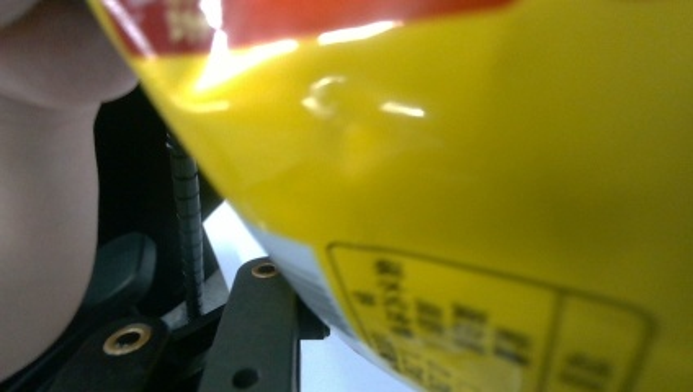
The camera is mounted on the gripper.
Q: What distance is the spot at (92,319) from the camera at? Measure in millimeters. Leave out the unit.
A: 267
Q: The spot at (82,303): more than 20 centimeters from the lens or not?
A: Yes
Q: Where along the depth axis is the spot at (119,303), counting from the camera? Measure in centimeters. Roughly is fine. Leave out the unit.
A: 27
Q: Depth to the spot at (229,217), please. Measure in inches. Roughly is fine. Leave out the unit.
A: 16
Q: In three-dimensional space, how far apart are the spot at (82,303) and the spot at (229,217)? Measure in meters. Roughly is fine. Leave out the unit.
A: 0.16
